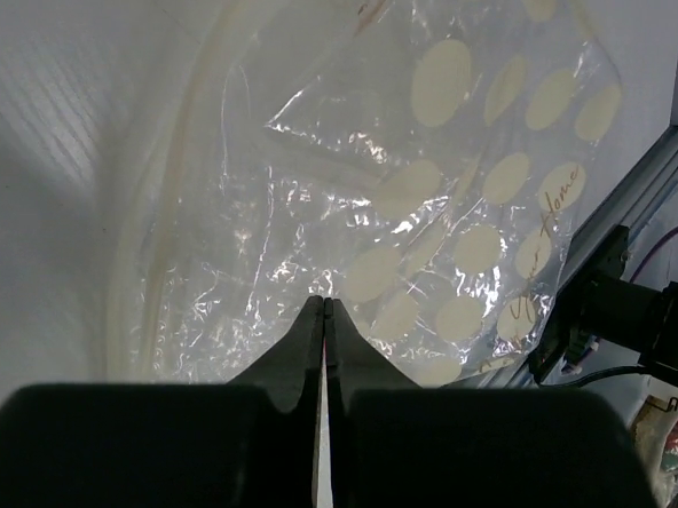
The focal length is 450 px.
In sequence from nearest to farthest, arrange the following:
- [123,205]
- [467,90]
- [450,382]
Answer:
[123,205]
[467,90]
[450,382]

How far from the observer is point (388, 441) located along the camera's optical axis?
32 mm

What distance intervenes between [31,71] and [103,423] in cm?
13.4

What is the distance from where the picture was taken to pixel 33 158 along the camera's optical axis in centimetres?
13.1

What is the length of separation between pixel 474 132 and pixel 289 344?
213 mm

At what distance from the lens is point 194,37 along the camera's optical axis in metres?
0.151

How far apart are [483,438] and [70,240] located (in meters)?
0.151

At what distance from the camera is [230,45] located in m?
0.160

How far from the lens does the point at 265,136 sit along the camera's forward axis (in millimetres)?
180

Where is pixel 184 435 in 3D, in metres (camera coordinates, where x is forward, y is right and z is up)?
(0.031, -0.011, -0.013)

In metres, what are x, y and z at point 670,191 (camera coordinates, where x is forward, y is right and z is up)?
(0.600, 0.446, 0.084)

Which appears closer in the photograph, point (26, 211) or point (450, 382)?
point (26, 211)

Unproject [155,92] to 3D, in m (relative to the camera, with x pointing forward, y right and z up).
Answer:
(0.148, -0.062, 0.055)

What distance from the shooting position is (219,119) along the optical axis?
16.6cm

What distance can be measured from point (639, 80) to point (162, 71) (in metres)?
0.452

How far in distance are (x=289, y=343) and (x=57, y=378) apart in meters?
0.103

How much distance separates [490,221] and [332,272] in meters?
0.138

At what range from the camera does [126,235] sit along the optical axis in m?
0.156

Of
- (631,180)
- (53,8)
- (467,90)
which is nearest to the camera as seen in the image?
(53,8)

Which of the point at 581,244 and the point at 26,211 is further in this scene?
the point at 581,244

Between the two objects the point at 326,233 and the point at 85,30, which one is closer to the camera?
the point at 85,30

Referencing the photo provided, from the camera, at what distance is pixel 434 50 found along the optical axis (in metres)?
0.228

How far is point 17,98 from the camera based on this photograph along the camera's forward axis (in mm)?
125
